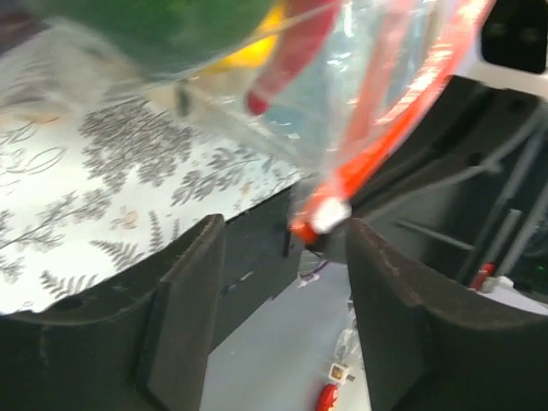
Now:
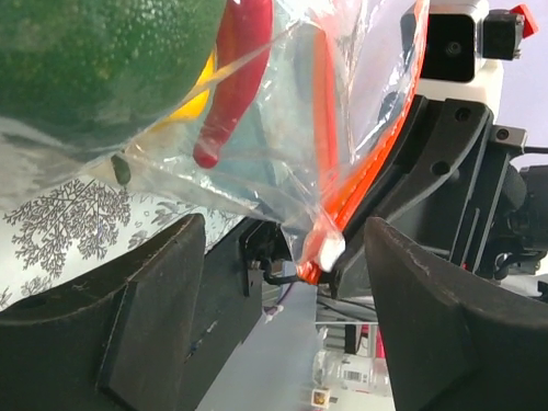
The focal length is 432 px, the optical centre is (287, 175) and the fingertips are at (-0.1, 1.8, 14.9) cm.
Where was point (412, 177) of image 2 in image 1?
[443, 163]
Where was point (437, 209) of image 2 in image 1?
[467, 202]
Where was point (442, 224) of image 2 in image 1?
[468, 218]
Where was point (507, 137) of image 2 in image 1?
out of view
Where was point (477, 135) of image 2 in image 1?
[526, 131]
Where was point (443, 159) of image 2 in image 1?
[480, 150]
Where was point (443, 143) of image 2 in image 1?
[485, 133]
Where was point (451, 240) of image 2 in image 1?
[474, 237]
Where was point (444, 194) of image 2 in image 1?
[478, 187]
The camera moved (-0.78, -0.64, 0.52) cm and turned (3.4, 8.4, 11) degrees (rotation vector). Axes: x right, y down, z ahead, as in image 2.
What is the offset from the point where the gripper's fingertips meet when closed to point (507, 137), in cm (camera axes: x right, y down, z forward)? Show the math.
In image 1: out of view, so can't triangulate
Depth by eye ≈ 21.3 cm
Right of the camera ≈ 11.0 cm
Down from the camera ≈ -1.9 cm
Offset = (right, down, depth) - fingertips = (11.0, -1.9, 21.3) - (-0.1, 1.8, 14.9) = (11.1, -3.7, 6.4) cm
Is that point where the fingertips would close? no
